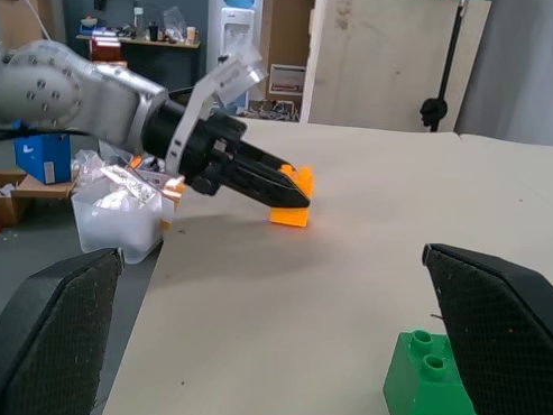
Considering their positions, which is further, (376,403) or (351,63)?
(351,63)

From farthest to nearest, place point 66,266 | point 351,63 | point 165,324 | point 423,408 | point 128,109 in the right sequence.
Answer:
point 351,63, point 128,109, point 165,324, point 423,408, point 66,266

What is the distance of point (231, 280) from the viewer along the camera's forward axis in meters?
0.311

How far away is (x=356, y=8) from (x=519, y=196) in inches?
32.38

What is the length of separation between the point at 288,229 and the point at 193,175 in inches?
3.74

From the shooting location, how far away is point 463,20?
116.4 centimetres

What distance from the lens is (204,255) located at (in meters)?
0.339

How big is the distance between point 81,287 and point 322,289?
24.6cm

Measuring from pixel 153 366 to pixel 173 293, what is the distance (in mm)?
67

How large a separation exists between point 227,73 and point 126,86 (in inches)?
3.11

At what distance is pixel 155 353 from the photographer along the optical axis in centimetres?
23.8

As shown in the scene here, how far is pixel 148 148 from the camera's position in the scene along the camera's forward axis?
1.165 feet

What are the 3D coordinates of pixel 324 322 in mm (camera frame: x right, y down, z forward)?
(30, 72, 276)

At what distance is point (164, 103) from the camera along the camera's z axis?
0.355 m

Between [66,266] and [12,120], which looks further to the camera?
[12,120]

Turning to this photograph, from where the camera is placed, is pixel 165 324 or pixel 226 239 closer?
pixel 165 324

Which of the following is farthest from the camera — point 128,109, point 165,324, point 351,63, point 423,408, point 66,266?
point 351,63

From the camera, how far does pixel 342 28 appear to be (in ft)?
3.917

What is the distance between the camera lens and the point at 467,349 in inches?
3.45

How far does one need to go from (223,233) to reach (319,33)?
39.39 inches

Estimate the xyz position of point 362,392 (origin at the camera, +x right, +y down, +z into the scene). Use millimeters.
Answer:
(45, 96, 228)

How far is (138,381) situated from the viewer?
21.9 cm

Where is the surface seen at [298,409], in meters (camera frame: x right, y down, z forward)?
(0.011, 0.099, 0.213)
